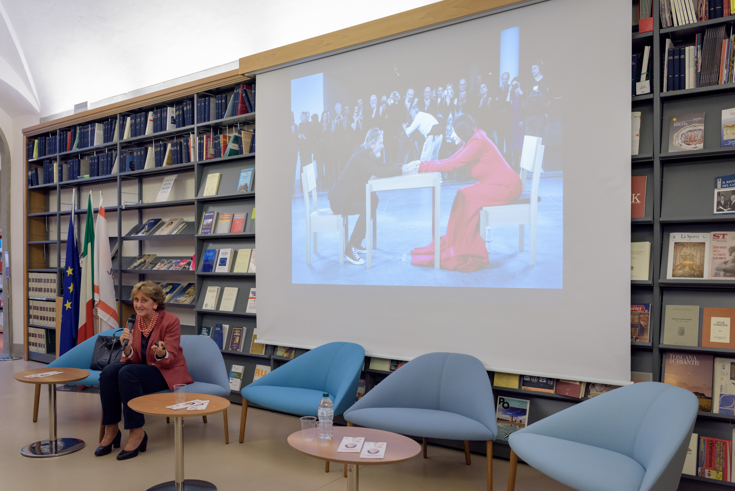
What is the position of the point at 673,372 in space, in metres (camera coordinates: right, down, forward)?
(1.77, 0.73, 2.81)

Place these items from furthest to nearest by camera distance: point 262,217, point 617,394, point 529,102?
point 262,217 → point 529,102 → point 617,394

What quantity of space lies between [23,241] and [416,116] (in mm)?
6099

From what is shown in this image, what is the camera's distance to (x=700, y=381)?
8.98 feet

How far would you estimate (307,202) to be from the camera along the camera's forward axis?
4.09m

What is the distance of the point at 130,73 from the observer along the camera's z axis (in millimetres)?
5750

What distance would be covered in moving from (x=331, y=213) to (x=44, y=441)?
8.57ft

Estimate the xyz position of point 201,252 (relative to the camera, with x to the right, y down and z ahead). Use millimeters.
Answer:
(-1659, 74, 4855)

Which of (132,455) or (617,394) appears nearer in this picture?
(617,394)

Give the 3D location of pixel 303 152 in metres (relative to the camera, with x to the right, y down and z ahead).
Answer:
(-0.55, -0.79, 4.13)

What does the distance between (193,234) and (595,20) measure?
3.91 metres

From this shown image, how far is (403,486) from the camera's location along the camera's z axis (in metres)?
2.83

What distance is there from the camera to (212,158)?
4738mm

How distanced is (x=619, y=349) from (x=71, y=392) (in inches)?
193

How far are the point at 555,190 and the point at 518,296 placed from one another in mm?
710

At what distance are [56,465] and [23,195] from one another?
5.06m

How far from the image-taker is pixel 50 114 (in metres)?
6.55

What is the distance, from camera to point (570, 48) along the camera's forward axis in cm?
301

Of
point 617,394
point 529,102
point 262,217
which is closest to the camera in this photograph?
point 617,394

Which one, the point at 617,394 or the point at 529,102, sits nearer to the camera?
the point at 617,394

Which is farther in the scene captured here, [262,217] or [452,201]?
[262,217]

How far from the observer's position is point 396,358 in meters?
3.55

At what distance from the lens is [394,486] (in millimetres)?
2836
